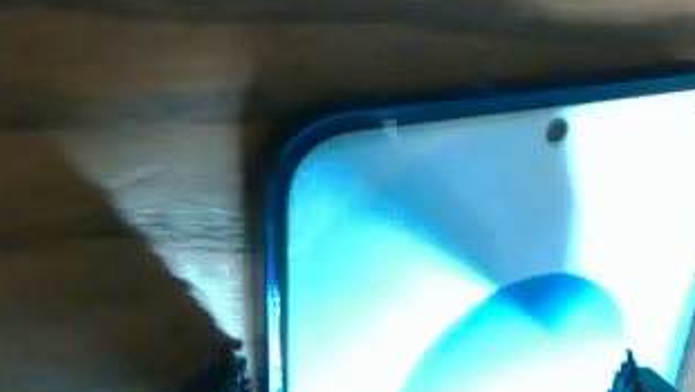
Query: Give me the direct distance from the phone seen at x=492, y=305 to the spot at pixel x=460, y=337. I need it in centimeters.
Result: 0.6
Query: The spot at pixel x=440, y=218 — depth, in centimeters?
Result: 8.9
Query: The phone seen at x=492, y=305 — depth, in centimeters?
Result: 9.9
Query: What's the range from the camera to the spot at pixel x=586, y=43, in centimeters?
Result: 9.5
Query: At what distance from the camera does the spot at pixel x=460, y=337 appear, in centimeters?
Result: 9.9
